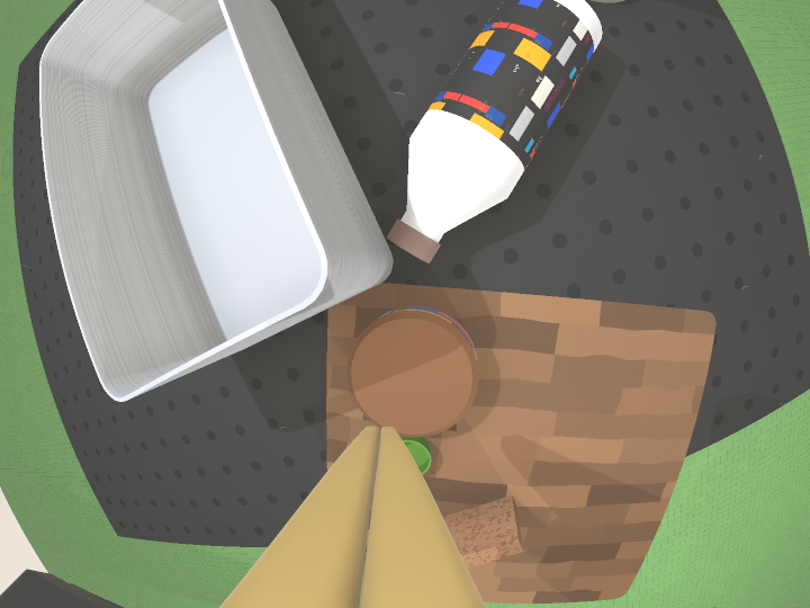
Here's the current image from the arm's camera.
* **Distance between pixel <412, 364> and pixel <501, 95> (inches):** 6.5
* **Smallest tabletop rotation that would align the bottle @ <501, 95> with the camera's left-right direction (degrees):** 58
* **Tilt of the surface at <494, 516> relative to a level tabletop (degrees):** 90
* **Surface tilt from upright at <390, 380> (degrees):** 90
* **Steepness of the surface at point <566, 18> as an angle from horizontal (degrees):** 18
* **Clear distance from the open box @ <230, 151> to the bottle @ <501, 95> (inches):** 0.3
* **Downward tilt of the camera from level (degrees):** 79
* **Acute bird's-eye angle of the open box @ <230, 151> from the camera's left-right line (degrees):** 65
